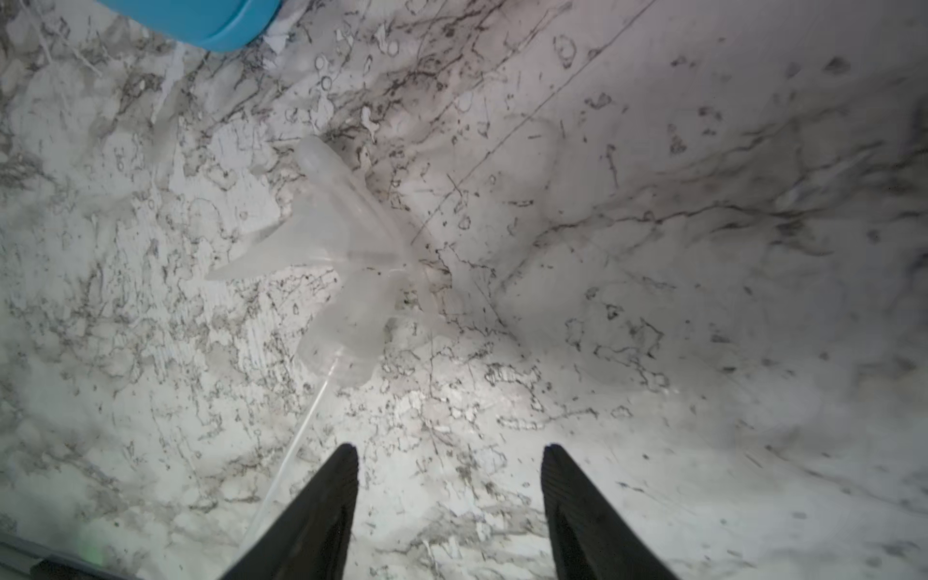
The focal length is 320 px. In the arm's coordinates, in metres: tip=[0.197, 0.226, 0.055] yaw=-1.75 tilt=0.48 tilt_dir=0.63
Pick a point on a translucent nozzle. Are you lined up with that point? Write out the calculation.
Translucent nozzle: at (345, 260)
Spot straight below the gripper: (490, 399)
Gap right in the picture ~ -0.068 m
Gap up in the picture ~ 0.052 m
Picture right, in the arm's axes = (cos(yaw), sin(yaw)) = (cos(-1.75), sin(-1.75)) = (-0.178, -0.984)
Picture up, in the arm's axes = (-sin(yaw), cos(yaw)) = (0.984, -0.178)
Move = gap right * picture right + gap up * picture up = -0.068 * (-0.178, -0.984) + 0.052 * (0.984, -0.178) = (0.063, 0.058) m
New position = tip + move = (0.197, 0.226) + (0.063, 0.058) = (0.260, 0.284) m
Length of the move = sqrt(0.063**2 + 0.058**2) = 0.086 m
Lined up (within 0.02 m)? 0.086 >= 0.02, so no
